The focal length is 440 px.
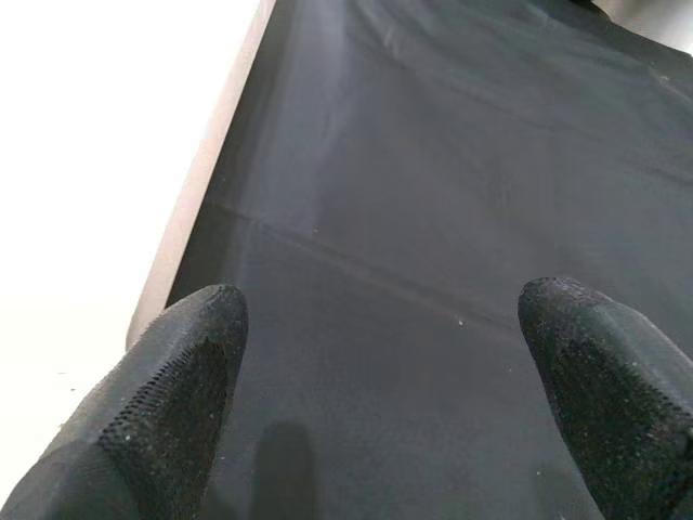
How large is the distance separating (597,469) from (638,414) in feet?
0.053

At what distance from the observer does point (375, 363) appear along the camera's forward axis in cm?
20.9

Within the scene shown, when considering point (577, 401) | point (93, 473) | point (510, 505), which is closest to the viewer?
point (93, 473)

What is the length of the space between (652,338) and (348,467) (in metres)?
0.144

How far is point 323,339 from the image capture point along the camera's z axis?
210 millimetres

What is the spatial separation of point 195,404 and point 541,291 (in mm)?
74

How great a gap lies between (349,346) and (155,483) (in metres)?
0.153

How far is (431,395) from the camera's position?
0.204 m

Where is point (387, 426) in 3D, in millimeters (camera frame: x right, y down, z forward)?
(18, 75, 194)

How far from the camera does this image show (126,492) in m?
0.057

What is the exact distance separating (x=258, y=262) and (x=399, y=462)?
11.5 cm

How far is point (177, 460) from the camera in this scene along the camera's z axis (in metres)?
0.066

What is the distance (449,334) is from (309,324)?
72mm

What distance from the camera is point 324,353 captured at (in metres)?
0.207

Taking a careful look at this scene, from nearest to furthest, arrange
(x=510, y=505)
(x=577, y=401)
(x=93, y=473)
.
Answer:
(x=93, y=473), (x=577, y=401), (x=510, y=505)

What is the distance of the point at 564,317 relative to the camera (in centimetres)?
8.4

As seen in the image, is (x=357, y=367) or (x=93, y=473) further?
(x=357, y=367)

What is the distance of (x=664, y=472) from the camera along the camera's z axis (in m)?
0.061

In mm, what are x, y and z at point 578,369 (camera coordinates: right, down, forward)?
(41, 20, 78)

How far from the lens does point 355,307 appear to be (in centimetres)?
22.3

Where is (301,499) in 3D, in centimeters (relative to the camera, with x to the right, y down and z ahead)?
(-1.8, 9.6, 17.1)

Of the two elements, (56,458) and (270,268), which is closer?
(56,458)

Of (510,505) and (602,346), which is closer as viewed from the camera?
(602,346)
